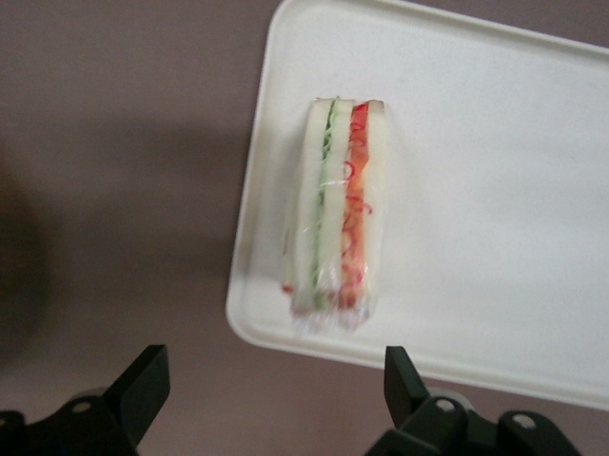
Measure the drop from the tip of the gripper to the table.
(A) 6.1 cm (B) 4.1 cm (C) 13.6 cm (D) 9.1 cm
(C)
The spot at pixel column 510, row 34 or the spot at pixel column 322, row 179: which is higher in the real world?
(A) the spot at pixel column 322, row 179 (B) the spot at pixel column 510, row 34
(A)
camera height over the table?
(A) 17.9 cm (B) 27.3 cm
(B)
